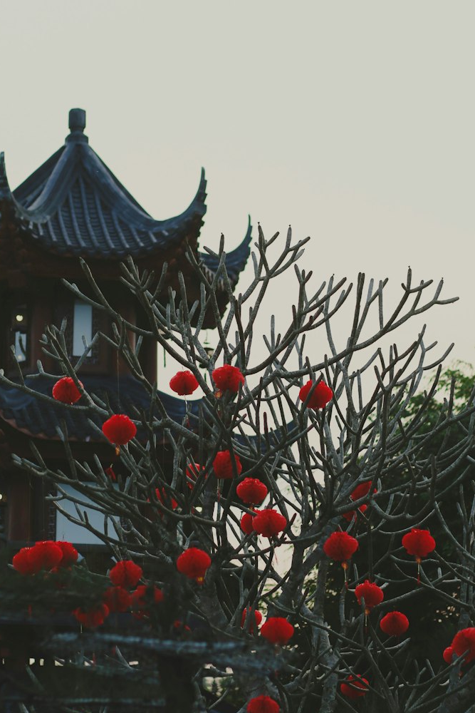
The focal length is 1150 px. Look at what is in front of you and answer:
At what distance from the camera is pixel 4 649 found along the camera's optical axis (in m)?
12.3

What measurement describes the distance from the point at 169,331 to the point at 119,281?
9517mm

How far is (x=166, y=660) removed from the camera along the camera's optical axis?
3256mm

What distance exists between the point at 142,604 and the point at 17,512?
496 inches

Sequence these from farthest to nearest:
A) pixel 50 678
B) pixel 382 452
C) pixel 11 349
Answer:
pixel 11 349, pixel 382 452, pixel 50 678

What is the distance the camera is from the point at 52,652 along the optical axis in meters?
3.49

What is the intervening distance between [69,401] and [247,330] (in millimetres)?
1170

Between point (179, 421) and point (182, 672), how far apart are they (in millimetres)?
12466

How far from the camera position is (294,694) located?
7.14m

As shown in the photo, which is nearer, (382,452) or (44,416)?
(382,452)

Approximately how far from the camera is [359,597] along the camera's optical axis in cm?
685

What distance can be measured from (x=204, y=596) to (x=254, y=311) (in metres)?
1.76

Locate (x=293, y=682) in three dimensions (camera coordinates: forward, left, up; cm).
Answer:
(703, -34, -200)

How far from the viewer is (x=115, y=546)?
6.91m

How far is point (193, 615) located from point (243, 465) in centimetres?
141

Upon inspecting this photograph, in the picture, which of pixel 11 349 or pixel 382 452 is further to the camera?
pixel 11 349

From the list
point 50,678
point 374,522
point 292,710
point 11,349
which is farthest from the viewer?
point 11,349

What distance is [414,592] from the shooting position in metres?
7.12

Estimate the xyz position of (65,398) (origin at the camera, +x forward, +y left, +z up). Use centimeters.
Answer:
(686, 104, -25)

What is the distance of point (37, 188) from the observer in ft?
60.4

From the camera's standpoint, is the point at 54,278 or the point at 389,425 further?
the point at 54,278

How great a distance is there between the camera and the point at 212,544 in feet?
22.0

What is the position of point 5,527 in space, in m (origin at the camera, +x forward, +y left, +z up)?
(15.49, 3.16, -2.33)
